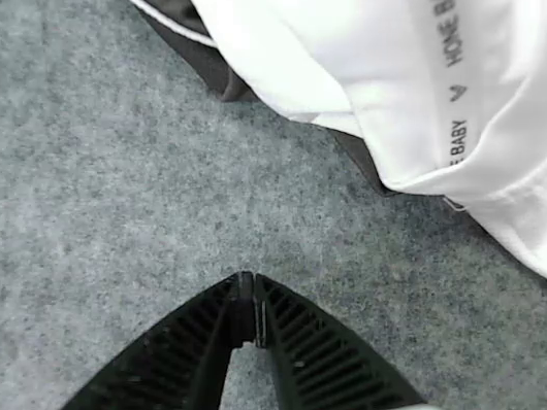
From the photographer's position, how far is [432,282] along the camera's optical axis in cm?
13.2

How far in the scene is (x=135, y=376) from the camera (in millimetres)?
87

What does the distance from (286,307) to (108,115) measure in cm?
7.8

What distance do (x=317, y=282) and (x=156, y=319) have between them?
0.155 ft

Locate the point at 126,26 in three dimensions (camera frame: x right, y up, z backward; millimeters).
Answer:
(-45, 55, -144)

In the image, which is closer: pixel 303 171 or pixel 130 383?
pixel 130 383

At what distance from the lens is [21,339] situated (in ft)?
0.444

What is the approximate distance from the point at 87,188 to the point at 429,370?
110mm

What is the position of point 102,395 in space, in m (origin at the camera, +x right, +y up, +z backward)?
(-0.030, -0.034, -0.083)

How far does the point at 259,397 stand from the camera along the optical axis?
12.9 centimetres

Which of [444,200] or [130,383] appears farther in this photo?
[444,200]

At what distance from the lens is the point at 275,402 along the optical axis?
129 millimetres

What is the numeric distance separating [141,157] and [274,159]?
39mm

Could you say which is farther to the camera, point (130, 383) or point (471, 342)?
point (471, 342)

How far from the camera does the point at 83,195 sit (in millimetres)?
139

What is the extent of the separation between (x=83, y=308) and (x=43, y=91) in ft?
0.217

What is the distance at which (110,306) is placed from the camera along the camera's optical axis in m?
0.135

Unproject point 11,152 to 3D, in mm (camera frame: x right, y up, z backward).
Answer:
(-78, 16, -141)

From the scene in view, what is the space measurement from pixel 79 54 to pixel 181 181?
0.050 meters

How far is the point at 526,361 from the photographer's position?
128mm

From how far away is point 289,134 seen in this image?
138 mm
